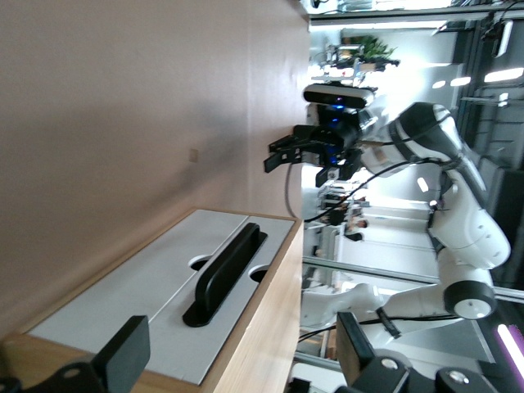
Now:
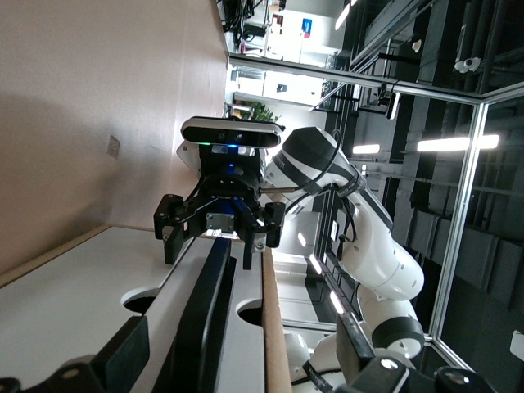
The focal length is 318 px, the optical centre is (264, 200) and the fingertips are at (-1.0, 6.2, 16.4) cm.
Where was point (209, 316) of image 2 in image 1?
[213, 278]
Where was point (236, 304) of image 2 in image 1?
[251, 267]
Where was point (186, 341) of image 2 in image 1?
[198, 289]
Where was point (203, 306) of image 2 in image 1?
[212, 272]
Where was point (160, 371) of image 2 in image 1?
[191, 305]
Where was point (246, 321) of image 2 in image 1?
[252, 279]
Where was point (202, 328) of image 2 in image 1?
[207, 284]
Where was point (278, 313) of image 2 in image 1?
[274, 274]
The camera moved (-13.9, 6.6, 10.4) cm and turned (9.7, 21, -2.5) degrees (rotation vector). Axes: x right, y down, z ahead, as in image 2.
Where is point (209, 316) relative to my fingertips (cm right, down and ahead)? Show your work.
Same point in image 1: (213, 278)
Lens distortion: small
Without the rotation = (213, 278) rotated by (-9.7, -21, 2.5) degrees = (65, 350)
Parallax in x = 65 − 209 = -144 px
Pixels from centre = 65 − 264 = -199 px
Depth = (focal length × move right − pixels from centre × move ahead) / parallax = (318 × (-13.9) − (-199) × 10.4) / (-144) = (-4420.2 − (-2069.6)) / (-144) = -2350.6 / (-144) = 16.3 cm
Right of the camera = (x − centre x) × depth / focal length = (209 − 264) × 16.3 / 318 = -2.8 cm
Down from the camera = (y − centre y) × depth / focal length = (316 − 200) × 16.3 / 318 = 5.9 cm
Offset = (right, down, depth) − fingertips = (-2.8, 5.9, 16.3) − (-1.0, 6.2, 16.4) = (-1.8, -0.3, -0.1) cm
Would the fingertips close on that exact spot? yes
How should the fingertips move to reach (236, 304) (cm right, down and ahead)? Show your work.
Same point in image 1: (251, 267)
Lens distortion: small
Without the rotation = (251, 267) rotated by (-9.7, -21, 2.5) degrees = (117, 332)
Parallax in x = 117 − 236 = -119 px
Pixels from centre = 117 − 264 = -147 px
Depth = (focal length × move right − pixels from centre × move ahead) / parallax = (318 × (-13.9) − (-147) × 10.4) / (-119) = (-4420.2 − (-1528.8)) / (-119) = -2891.4 / (-119) = 24.3 cm
Right of the camera = (x − centre x) × depth / focal length = (236 − 264) × 24.3 / 318 = -2.1 cm
Down from the camera = (y − centre y) × depth / focal length = (304 − 200) × 24.3 / 318 = 7.9 cm
Offset = (right, down, depth) − fingertips = (-2.1, 7.9, 24.3) − (-1.0, 6.2, 16.4) = (-1.1, 1.7, 7.9) cm
Would the fingertips close on that exact spot? no
